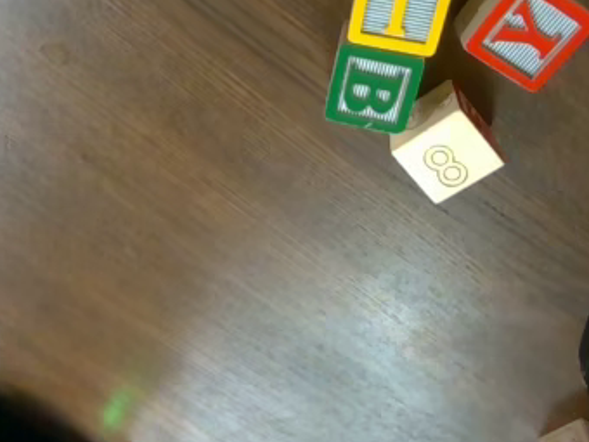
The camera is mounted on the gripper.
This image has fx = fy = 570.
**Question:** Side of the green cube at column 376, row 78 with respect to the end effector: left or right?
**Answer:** The green cube at column 376, row 78 lies to the gripper's right.

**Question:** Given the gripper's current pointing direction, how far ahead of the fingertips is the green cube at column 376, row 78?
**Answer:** Along where the gripper points, the separation between its tips and the green cube at column 376, row 78 is 11.6 cm.

